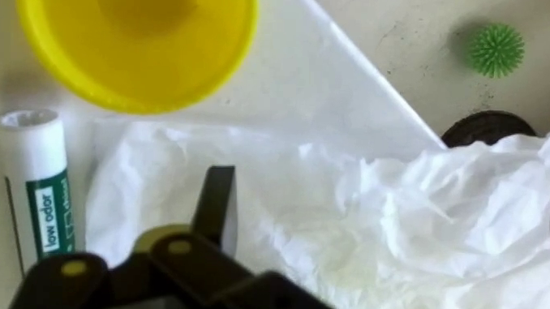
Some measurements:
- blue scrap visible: No
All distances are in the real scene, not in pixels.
- range the spot at pixel [223, 217] to the spot at pixel [218, 204]: 0.005m
- the spot at pixel [142, 269] camera range: 0.116m
- the marker camera range: 0.180m
